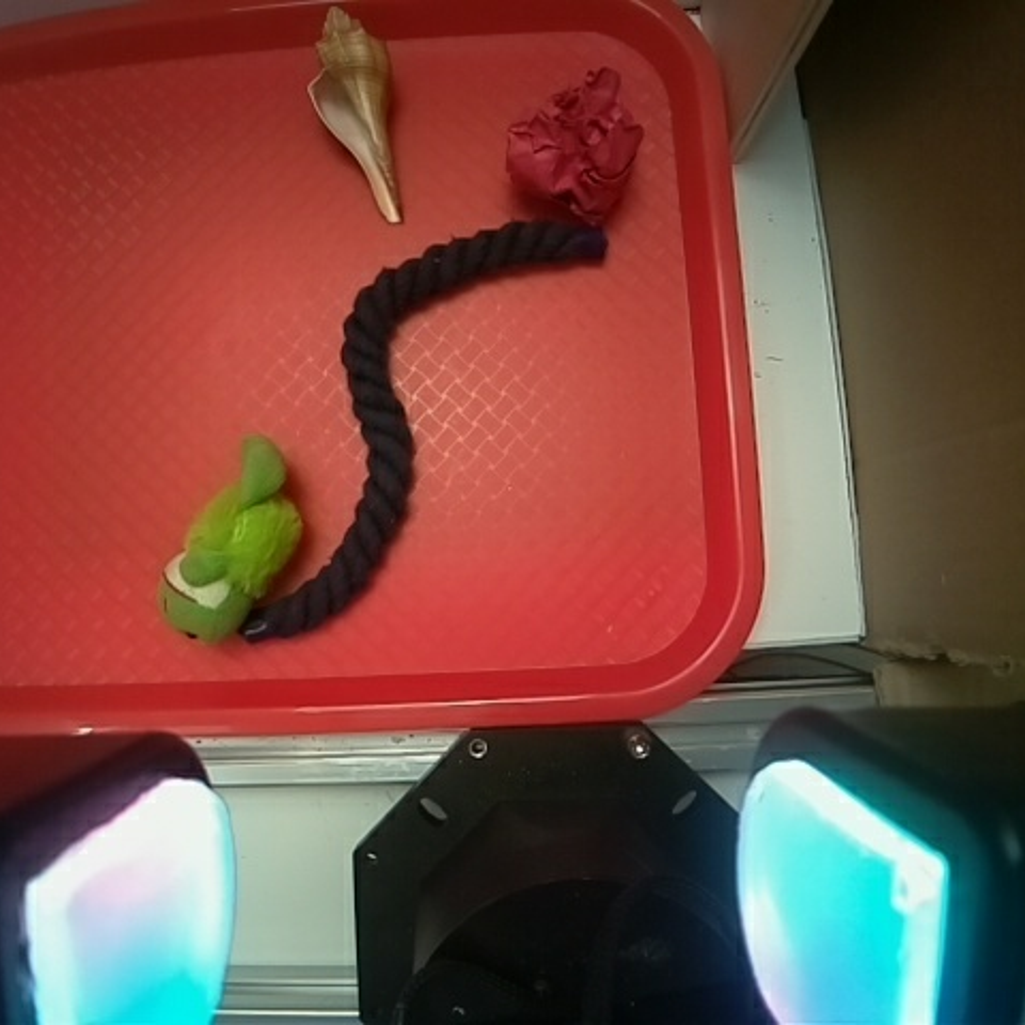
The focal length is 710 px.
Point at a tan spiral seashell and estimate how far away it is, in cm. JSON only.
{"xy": [357, 97], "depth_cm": 28.5}
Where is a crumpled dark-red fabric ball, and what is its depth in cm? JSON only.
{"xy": [577, 146], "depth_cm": 27.1}
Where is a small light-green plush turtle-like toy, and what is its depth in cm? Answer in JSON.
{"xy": [231, 547], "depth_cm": 25.5}
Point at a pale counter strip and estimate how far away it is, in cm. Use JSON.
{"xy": [801, 428], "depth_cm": 29.2}
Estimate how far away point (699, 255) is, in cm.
28.4
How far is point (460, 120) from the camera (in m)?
0.30
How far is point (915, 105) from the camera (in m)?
0.23
